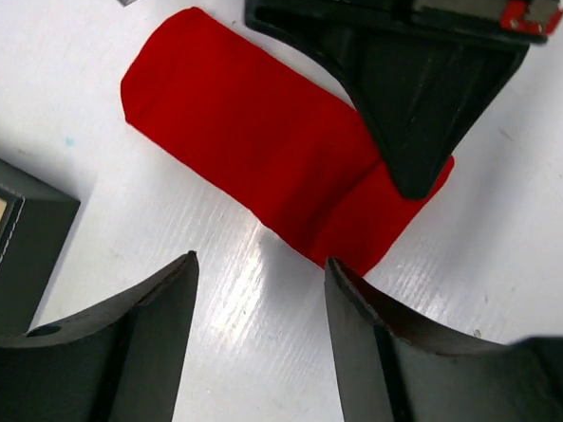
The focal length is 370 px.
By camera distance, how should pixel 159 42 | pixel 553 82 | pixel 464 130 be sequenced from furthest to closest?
pixel 159 42 > pixel 553 82 > pixel 464 130

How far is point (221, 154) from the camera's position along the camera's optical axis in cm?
21.9

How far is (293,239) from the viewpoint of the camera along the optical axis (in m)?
0.21

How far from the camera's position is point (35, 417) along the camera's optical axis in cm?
5.4

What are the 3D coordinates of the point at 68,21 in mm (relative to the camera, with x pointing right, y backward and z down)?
(-139, -240, -124)

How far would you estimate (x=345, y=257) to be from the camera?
0.660ft

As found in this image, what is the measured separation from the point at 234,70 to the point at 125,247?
12.7 cm

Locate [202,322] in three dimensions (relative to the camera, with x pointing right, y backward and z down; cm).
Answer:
(-4.8, -22.3, 6.8)

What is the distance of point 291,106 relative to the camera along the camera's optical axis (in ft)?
0.69

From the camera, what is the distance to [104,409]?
6.9 centimetres

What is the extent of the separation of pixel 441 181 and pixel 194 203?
0.465 ft

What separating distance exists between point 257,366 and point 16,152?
212 mm

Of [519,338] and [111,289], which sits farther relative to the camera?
[111,289]

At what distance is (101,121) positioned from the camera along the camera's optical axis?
235 millimetres

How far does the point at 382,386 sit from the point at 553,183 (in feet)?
0.59

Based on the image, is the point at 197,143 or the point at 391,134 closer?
the point at 391,134

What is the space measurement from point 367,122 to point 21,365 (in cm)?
14.4

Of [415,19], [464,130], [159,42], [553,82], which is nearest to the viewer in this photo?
[415,19]

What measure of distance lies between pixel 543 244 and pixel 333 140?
122 mm

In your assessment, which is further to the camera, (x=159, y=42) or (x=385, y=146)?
(x=159, y=42)

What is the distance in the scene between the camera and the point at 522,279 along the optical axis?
0.20 meters

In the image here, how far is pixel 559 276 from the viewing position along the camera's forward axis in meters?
0.19

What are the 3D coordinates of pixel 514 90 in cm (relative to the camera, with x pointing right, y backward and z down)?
(12.2, -19.7, -6.3)
